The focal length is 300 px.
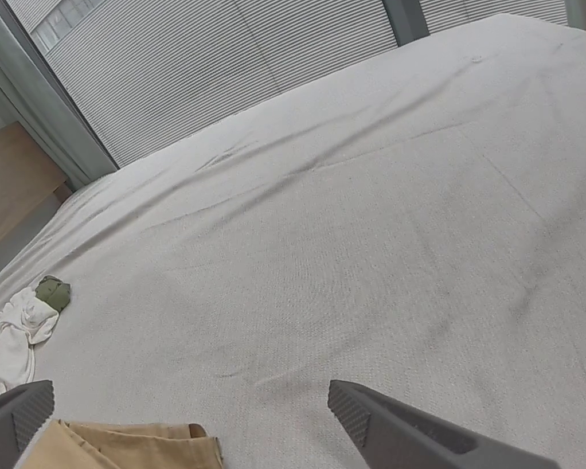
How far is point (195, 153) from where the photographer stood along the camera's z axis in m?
0.813

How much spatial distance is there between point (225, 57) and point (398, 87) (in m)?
0.748

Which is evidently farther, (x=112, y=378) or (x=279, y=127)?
(x=279, y=127)

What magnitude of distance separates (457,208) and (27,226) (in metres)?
1.430

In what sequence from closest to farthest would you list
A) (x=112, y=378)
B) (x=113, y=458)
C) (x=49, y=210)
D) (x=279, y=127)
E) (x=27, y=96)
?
(x=113, y=458), (x=112, y=378), (x=279, y=127), (x=27, y=96), (x=49, y=210)

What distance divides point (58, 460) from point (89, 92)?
4.651ft

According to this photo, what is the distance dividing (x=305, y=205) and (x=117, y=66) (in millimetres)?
1169

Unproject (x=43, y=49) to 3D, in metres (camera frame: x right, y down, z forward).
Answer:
(-1.054, -0.880, 0.890)

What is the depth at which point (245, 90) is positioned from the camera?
1123mm

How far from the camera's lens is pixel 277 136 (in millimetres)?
634

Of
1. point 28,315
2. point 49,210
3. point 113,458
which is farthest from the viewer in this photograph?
point 49,210

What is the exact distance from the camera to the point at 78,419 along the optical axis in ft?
0.730

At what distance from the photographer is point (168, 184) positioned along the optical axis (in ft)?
2.192

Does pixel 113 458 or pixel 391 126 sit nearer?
pixel 113 458

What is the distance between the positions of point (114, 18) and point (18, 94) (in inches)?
21.27

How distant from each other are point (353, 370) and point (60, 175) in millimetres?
1509

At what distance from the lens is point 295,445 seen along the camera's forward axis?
0.176m

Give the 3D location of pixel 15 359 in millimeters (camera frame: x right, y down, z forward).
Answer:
(-387, 192, 285)

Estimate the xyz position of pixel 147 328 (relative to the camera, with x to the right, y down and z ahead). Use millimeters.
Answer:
(-162, 111, 306)

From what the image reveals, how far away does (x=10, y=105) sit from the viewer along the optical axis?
33.61 inches

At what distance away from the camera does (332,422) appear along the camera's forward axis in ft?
0.599

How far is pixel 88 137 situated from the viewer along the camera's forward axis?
41.72 inches

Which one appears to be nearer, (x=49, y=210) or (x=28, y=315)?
(x=28, y=315)
